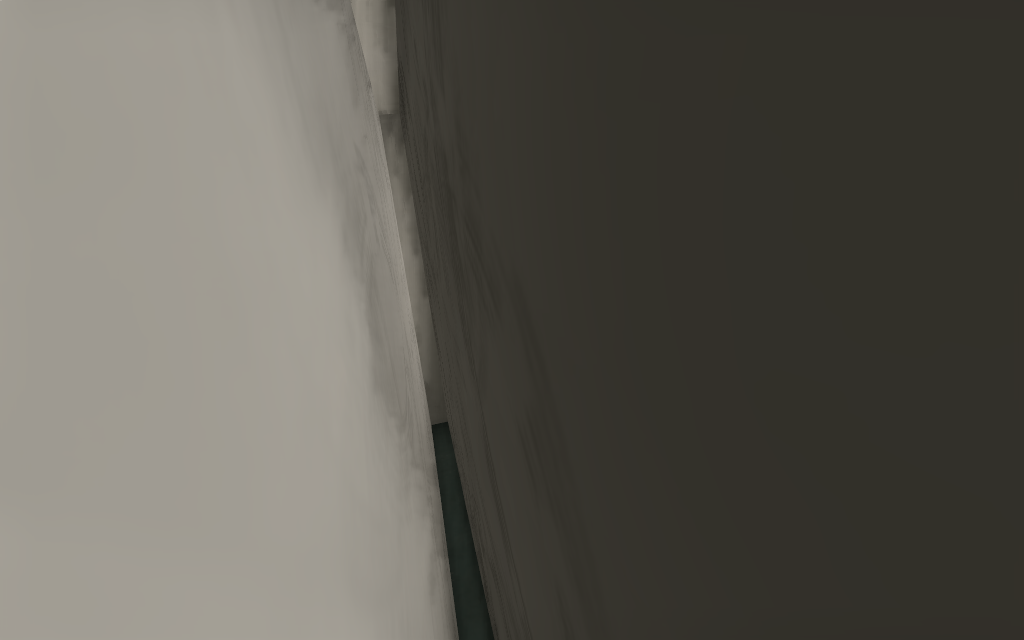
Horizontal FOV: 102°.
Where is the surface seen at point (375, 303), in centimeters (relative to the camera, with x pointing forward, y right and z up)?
(65.8, -21.6, 2.6)

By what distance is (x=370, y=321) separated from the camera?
1.823ft

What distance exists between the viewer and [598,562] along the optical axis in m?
0.294

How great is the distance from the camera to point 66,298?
8.0cm

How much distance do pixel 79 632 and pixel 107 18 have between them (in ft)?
0.457

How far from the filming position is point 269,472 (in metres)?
0.160

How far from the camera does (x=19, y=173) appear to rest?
0.246 ft

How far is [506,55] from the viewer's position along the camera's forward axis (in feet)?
1.031

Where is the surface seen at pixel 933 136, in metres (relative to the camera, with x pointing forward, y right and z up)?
(0.075, 0.076, 0.033)

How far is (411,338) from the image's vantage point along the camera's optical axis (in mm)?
2234

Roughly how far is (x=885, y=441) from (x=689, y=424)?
0.238 ft

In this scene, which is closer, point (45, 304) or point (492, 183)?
point (45, 304)

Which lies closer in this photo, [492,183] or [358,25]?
[492,183]

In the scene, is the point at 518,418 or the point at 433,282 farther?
the point at 433,282

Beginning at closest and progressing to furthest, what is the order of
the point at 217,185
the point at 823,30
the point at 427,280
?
the point at 823,30
the point at 217,185
the point at 427,280

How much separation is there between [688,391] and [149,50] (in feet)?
0.685

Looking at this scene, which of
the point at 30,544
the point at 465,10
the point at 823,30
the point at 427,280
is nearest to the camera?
the point at 30,544

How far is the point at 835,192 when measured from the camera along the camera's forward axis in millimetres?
93

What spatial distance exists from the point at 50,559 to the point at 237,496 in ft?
0.220

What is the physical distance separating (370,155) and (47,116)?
1.232 m

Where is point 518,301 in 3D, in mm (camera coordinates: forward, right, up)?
(403, 6, 18)

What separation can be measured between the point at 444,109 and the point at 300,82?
0.391 meters

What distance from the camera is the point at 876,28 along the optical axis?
0.080 m
